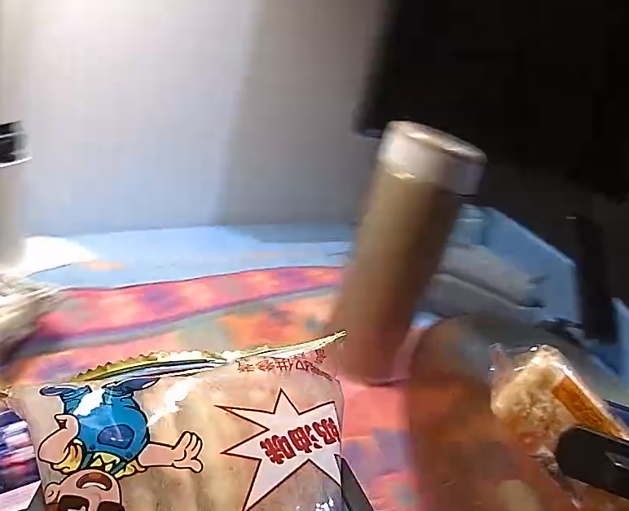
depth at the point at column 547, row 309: 0.698 m
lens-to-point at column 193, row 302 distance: 0.417 m
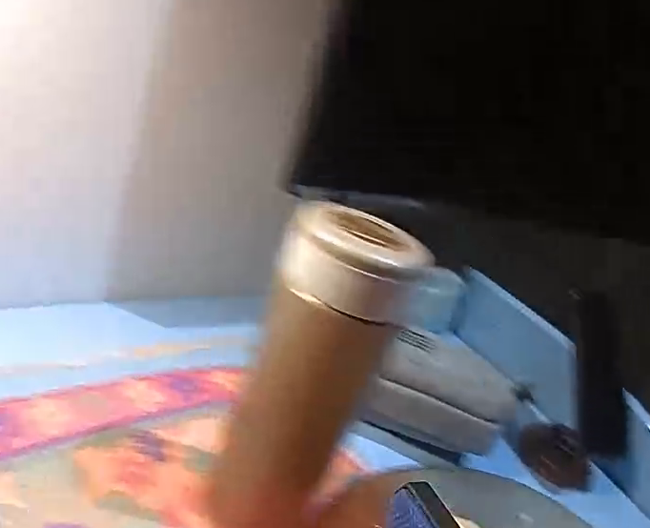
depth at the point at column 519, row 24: 0.528 m
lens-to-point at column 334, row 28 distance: 0.422 m
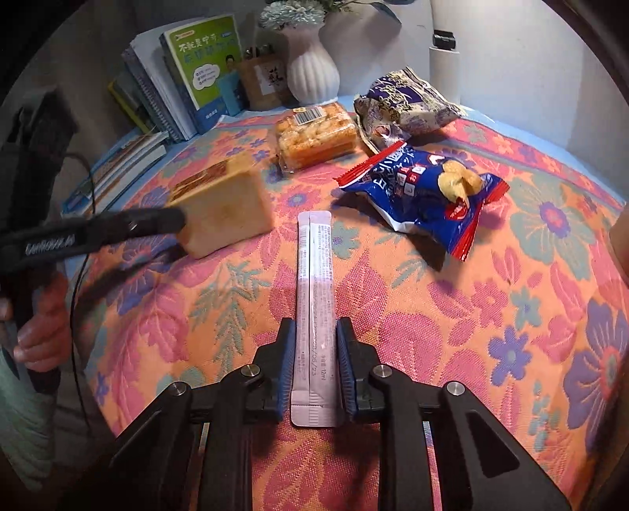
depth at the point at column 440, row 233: 0.124 m
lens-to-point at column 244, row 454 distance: 0.044 m
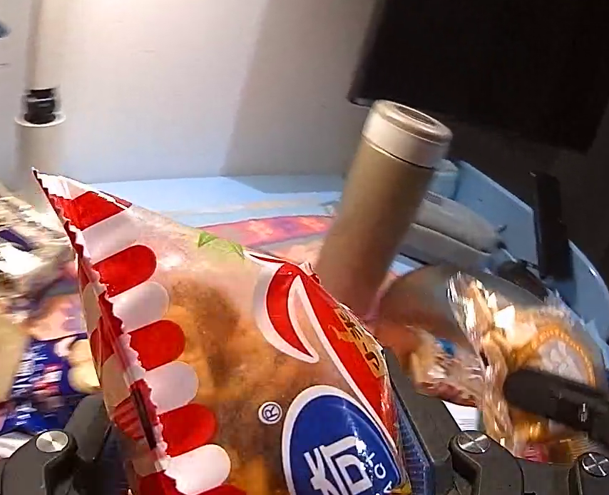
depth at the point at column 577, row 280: 0.603 m
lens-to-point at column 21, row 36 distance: 0.346 m
